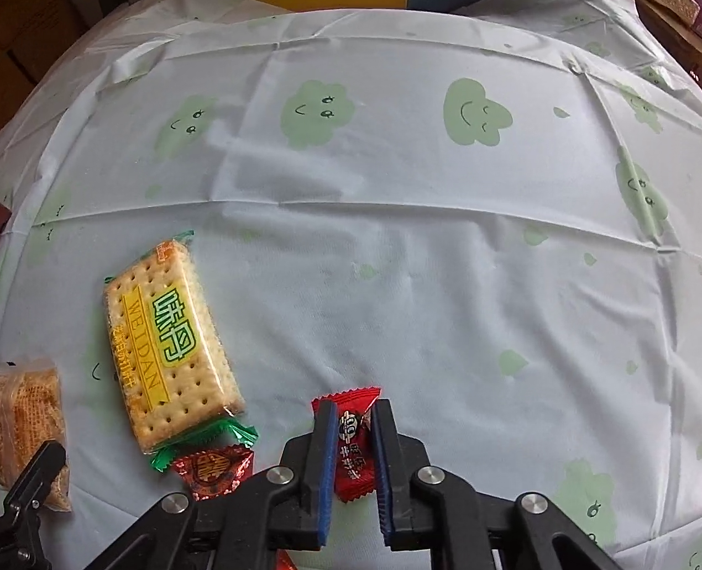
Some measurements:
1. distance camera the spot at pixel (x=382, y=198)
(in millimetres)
165 mm
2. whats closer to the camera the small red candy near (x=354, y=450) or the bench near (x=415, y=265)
The small red candy
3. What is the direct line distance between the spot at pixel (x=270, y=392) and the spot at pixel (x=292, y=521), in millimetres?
76 mm
